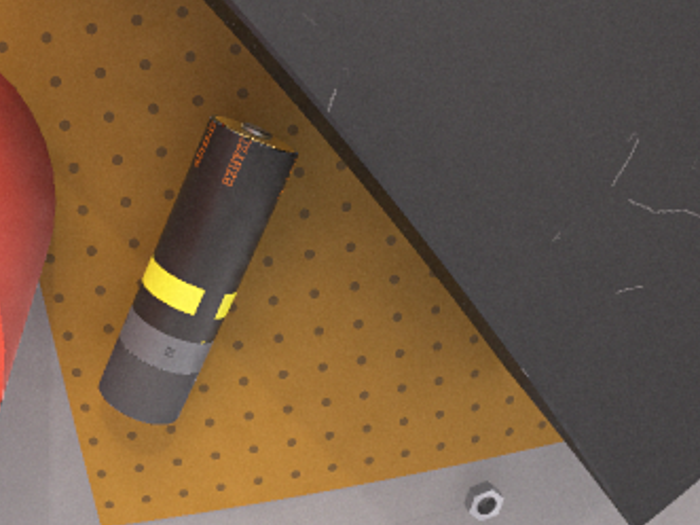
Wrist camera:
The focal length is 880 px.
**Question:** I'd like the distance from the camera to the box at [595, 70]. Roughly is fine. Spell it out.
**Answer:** Thirteen centimetres

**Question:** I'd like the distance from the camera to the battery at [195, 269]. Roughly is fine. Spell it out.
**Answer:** Nineteen centimetres

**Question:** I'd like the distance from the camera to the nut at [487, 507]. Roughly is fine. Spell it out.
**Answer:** Twenty-five centimetres

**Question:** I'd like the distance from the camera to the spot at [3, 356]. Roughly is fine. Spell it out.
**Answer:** Twelve centimetres

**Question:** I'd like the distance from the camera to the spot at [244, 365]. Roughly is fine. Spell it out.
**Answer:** Twenty-two centimetres

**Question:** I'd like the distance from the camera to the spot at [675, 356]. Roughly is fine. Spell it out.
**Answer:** Fifteen centimetres

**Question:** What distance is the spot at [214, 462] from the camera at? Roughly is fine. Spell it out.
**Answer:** Twenty-three centimetres

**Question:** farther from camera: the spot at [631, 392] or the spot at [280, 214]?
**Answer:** The spot at [280, 214]

